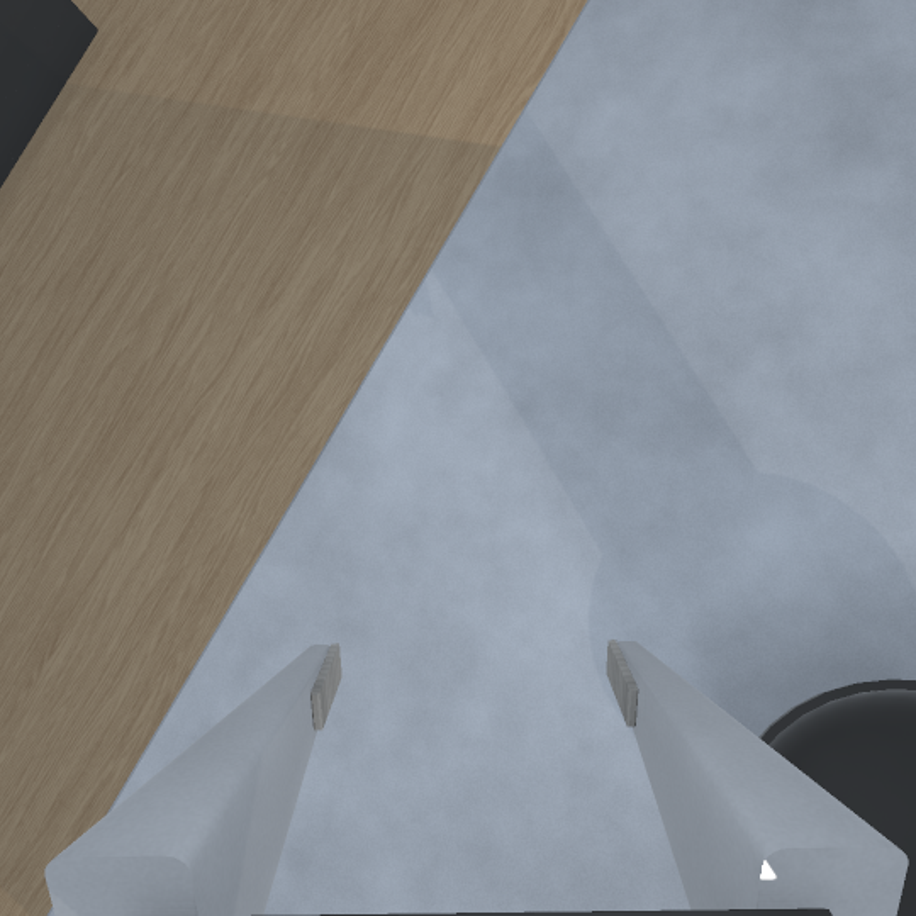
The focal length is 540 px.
What is the forward (approach-axis) distance from the jaw tips to the spot at pixel (828, 485)? Roughly is fine. Say it as you would aloud. Answer: sixty-three millimetres
In gripper-forward terms, how far away is the spot at pixel (787, 423) from the tips? Roughly is fine. Say it as you would aloud. Answer: seventy-four millimetres
The gripper needs to line up with the spot at pixel (828, 485); what side-to-side move does that take? Roughly is fine. Say it as you would aloud. Answer: right one hundred thirty-seven millimetres
How far do the arm's fingertips sit from the spot at pixel (346, 435)? Roughly is fine. Say it as you would aloud. Answer: one hundred twenty-three millimetres
